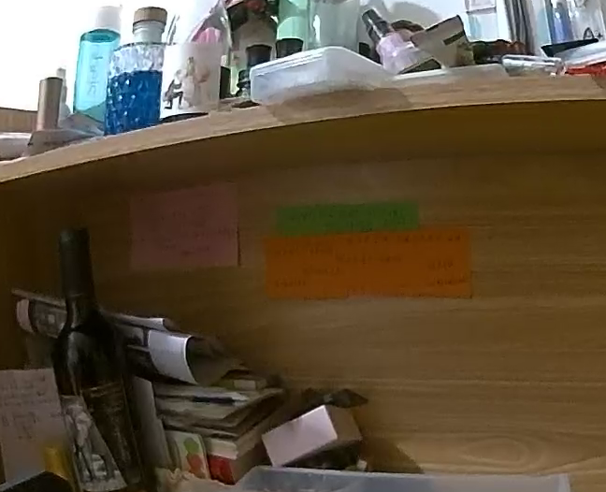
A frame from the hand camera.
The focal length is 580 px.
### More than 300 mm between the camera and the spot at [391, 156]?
yes

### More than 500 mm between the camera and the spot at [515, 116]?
no

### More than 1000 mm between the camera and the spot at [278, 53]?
no

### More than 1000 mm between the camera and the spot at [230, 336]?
no

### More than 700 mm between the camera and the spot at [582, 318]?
no

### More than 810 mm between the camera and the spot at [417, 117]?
no

